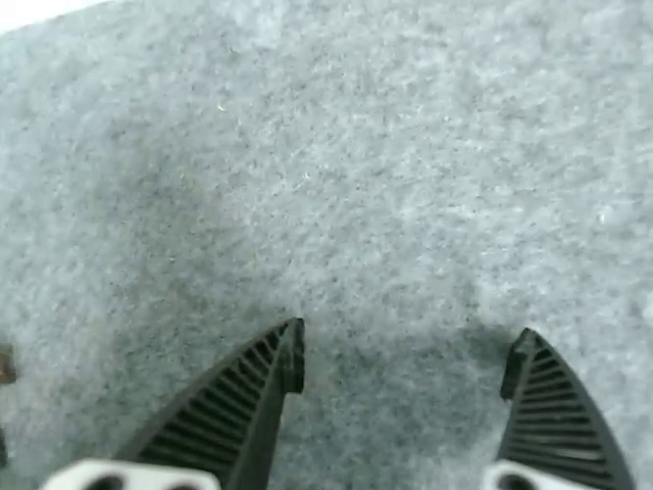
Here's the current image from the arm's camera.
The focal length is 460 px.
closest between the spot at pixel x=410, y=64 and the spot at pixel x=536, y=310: The spot at pixel x=536, y=310
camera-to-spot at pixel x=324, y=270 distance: 13.7 cm
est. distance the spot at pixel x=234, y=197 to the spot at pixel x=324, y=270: 4.1 cm
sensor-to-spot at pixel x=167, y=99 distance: 17.0 cm
